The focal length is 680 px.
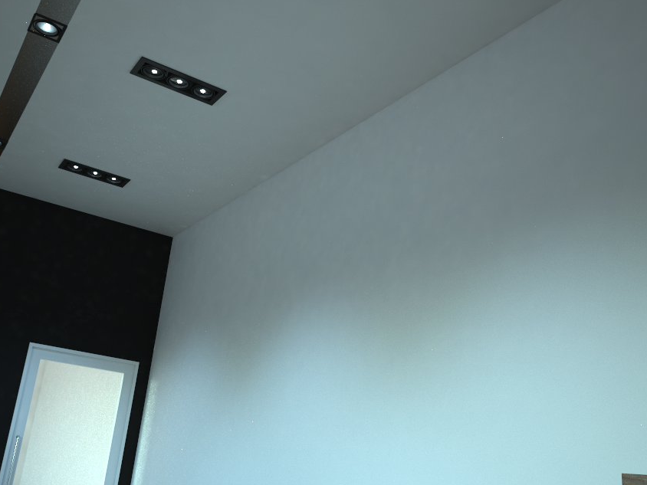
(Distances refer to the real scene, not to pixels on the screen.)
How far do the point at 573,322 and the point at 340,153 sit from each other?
8.58 ft

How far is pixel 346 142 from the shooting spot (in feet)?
17.3

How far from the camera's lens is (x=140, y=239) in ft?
26.0

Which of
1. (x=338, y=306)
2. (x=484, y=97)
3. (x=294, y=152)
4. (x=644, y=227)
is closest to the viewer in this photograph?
(x=644, y=227)

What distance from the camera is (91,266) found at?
7519 millimetres

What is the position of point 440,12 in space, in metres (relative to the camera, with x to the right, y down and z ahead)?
(0.66, -1.31, 3.93)

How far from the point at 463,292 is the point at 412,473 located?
1.03 m

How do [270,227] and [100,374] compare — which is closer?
[270,227]

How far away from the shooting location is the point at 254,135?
551cm

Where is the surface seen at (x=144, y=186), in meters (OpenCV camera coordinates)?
(-1.79, -0.56, 6.74)

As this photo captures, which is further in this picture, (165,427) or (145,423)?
(145,423)

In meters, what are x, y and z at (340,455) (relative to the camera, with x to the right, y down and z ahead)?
(0.11, 1.36, 4.29)

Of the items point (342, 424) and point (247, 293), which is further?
point (247, 293)

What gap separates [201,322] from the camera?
22.1ft

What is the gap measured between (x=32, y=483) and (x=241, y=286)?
3.03m

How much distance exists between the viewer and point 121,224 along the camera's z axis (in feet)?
25.7

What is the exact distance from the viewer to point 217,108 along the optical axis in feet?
16.9

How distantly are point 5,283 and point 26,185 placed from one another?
1049 mm

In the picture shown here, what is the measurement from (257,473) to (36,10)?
356 centimetres

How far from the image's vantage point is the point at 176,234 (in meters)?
8.06

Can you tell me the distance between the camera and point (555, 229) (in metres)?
3.36

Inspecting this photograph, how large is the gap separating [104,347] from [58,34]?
3.95m

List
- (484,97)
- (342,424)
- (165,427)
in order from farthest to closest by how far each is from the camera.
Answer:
(165,427)
(342,424)
(484,97)
